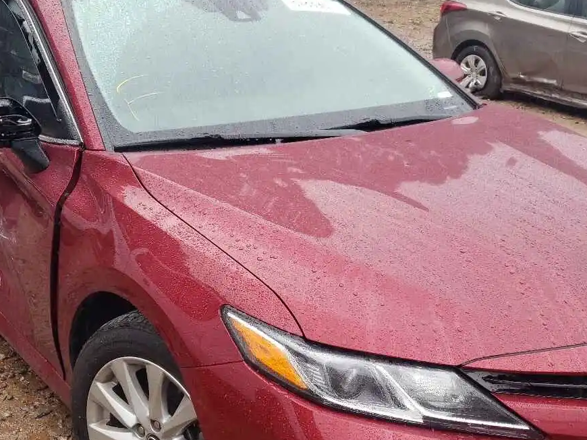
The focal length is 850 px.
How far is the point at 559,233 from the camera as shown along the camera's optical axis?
7.40ft

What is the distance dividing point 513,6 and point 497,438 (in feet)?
25.5

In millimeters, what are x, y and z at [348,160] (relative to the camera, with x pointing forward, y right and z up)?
(2574, 166, 179)

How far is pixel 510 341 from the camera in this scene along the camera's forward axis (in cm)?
183

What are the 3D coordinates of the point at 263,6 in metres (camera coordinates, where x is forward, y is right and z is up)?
(3.28, -0.12, 0.82)

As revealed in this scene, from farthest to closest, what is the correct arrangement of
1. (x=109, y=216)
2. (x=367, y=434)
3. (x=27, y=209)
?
1. (x=27, y=209)
2. (x=109, y=216)
3. (x=367, y=434)

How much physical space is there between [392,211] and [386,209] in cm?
2

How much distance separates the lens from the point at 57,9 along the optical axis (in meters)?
2.85

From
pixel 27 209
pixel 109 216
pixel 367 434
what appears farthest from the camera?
pixel 27 209

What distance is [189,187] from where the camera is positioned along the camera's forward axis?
230 centimetres

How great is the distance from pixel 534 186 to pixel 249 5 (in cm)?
134

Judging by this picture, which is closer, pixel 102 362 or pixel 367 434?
pixel 367 434

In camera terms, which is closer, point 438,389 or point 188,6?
point 438,389

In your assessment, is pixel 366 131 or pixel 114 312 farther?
pixel 366 131

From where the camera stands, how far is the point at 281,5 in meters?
3.35

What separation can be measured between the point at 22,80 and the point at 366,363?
65.7 inches

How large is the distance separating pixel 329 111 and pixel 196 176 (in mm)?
727

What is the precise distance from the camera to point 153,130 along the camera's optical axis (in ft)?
8.52

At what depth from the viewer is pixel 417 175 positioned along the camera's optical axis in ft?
8.24

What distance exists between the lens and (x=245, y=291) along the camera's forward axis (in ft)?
6.32

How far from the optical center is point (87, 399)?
2438 mm

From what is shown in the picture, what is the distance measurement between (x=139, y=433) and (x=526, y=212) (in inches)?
48.1

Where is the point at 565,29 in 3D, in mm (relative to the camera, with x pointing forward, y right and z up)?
(8227, 2612, 1825)
